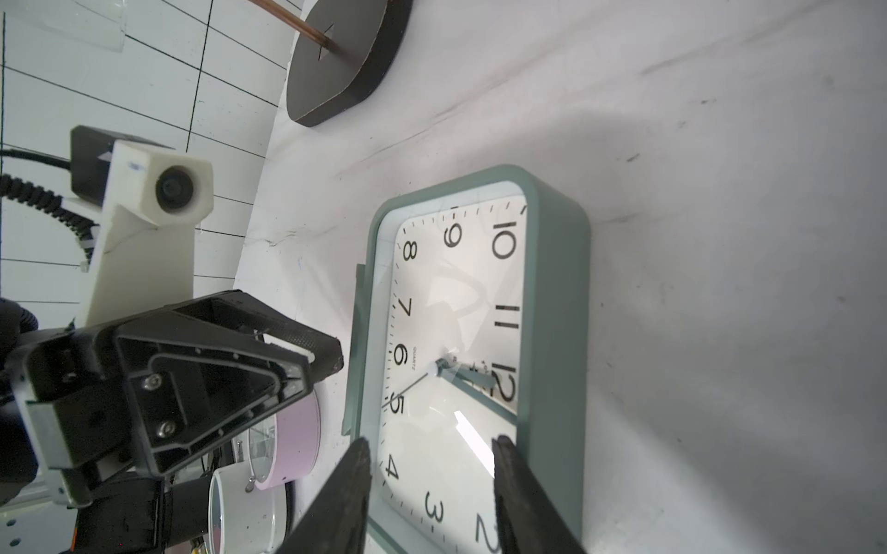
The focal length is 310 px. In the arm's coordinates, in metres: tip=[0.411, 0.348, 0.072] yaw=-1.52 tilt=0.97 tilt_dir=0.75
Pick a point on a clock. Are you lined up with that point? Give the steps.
Clock: pixel (466, 368)
Spot straight below the gripper: (484, 437)
Offset right in the image: about -0.007 m
Offset up in the image: about 0.023 m
Image right, in the arm's axes = (cos(yaw), sin(yaw)) = (cos(-1.52), sin(-1.52)) = (0.051, -0.999)
Image up, in the arm's axes = (-sin(yaw), cos(yaw)) = (0.999, 0.051)
Move = offset right * image right + offset up * image up = -0.007 * (0.051, -0.999) + 0.023 * (0.999, 0.051) = (0.023, 0.008) m
Target = tip + move = (0.411, 0.348) + (0.023, 0.008) = (0.434, 0.356) m
Length of the move = sqrt(0.023^2 + 0.008^2) = 0.024 m
Lined up (within 0.02 m)? 0.024 >= 0.02, so no
